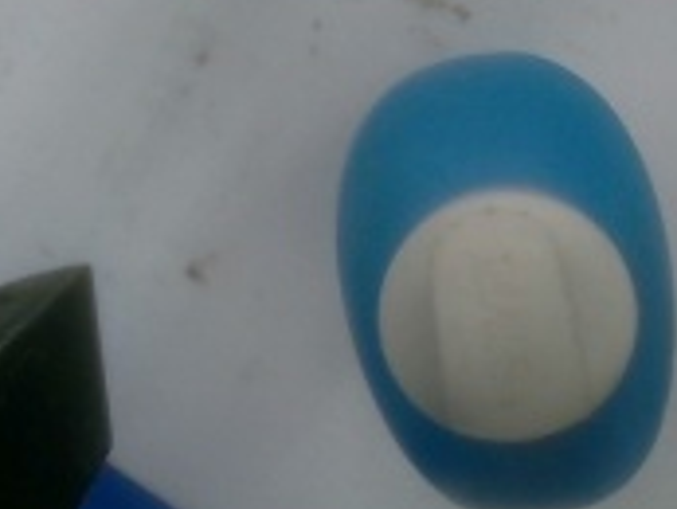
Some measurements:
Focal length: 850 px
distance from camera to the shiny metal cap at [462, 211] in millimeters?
This photo doesn't show any shiny metal cap.
